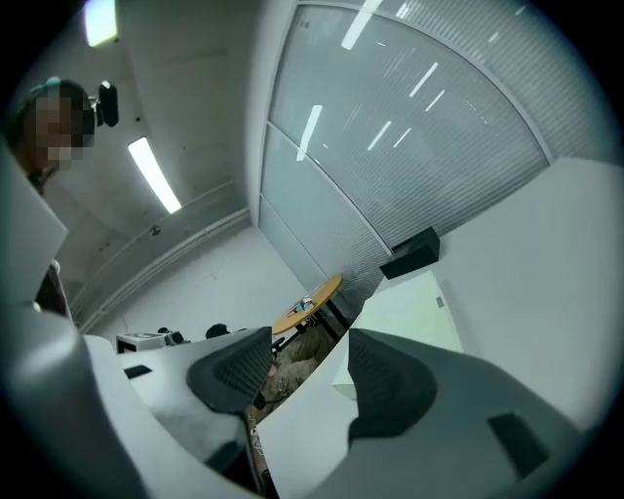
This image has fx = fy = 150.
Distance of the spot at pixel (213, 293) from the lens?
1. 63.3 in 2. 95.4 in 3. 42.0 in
2
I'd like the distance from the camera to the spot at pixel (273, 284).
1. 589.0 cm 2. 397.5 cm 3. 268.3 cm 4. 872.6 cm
3
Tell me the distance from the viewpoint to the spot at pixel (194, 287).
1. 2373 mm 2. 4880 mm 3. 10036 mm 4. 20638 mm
1
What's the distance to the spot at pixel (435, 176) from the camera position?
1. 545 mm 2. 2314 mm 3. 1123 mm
1
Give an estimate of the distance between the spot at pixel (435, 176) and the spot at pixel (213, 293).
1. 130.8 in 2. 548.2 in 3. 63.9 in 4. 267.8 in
1
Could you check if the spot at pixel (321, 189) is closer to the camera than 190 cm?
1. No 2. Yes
2
